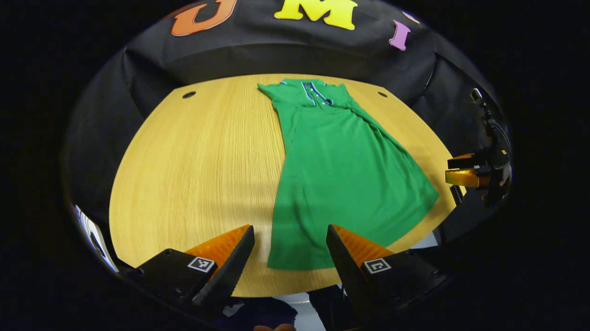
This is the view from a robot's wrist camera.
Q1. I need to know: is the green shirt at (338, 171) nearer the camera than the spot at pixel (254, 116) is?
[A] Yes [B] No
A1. A

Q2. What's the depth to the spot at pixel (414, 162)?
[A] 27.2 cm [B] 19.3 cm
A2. A

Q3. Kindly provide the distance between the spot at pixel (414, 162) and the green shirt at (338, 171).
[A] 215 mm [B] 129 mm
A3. A

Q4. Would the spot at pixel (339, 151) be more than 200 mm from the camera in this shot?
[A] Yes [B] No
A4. A

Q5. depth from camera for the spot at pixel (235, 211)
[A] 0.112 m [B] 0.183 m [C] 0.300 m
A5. B

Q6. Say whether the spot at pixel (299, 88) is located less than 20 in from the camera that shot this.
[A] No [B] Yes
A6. B

